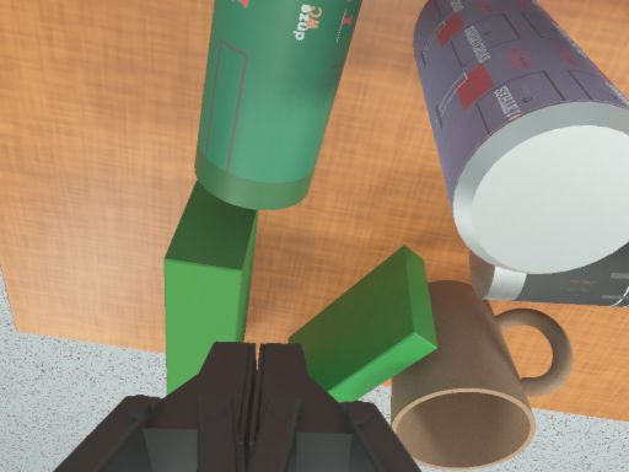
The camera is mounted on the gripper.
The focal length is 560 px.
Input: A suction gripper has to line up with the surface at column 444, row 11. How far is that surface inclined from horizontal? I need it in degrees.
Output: 90
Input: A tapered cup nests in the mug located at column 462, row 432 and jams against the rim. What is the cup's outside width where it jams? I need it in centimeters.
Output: 6.8
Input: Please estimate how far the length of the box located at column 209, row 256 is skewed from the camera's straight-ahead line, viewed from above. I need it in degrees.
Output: 5
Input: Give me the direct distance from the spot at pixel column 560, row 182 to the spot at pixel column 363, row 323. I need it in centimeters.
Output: 18.5
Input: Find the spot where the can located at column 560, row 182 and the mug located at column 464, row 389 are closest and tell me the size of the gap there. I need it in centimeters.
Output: 11.4
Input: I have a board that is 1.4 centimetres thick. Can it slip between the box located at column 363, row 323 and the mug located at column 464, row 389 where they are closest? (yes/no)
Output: no
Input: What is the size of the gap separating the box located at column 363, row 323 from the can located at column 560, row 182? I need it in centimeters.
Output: 9.4
